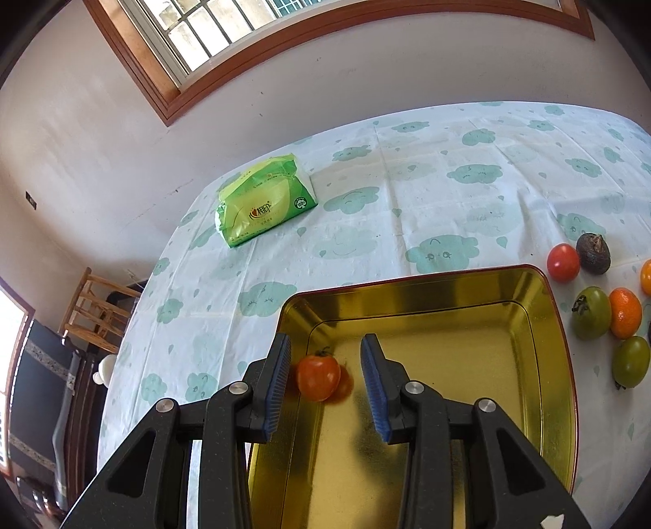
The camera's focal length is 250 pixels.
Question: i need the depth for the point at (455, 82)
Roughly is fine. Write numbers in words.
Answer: Forty-six centimetres

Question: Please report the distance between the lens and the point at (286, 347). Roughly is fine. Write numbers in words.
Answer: Eleven centimetres

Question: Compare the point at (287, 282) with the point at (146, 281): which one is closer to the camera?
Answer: The point at (287, 282)

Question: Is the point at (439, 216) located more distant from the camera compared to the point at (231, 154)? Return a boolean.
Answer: False

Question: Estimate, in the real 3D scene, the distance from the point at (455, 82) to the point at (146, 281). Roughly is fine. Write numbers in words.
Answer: Two hundred eleven centimetres

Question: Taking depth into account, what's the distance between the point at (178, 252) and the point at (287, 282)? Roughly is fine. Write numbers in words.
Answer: Twenty-nine centimetres

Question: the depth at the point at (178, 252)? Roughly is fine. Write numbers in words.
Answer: Forty-two centimetres

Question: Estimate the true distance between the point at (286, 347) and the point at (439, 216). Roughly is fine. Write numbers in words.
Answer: Twenty centimetres

